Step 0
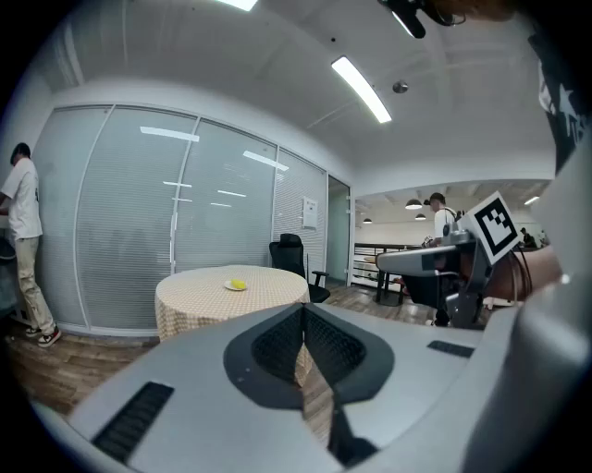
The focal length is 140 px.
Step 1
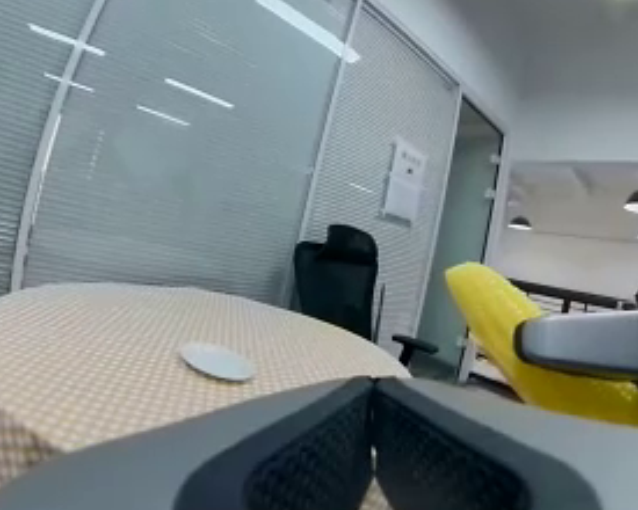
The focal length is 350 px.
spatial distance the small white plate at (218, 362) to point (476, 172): 9.2 feet.
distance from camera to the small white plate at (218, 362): 2.2 feet.
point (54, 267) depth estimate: 3.5 feet.
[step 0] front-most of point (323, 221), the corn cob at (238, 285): The corn cob at (238, 285).
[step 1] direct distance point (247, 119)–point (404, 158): 3.3 feet.
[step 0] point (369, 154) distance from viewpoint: 9.3 feet.
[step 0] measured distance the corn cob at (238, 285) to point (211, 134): 5.3 feet.
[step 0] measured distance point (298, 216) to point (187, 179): 4.7 feet.
